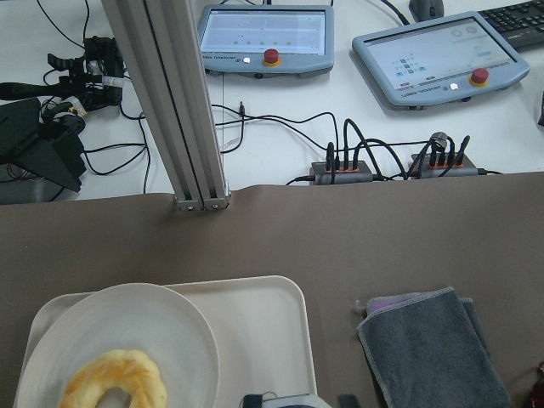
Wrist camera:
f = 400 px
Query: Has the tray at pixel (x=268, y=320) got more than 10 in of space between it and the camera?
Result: yes
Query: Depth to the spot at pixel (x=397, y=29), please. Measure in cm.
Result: About 84.6 cm from the camera.
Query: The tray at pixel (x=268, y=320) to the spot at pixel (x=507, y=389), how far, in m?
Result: Just about 0.259 m.
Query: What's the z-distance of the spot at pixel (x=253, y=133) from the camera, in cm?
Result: 73.4 cm or so.
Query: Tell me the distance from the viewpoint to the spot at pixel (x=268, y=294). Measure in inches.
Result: Roughly 18.2 in.
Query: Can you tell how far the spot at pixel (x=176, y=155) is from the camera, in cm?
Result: About 43.7 cm.
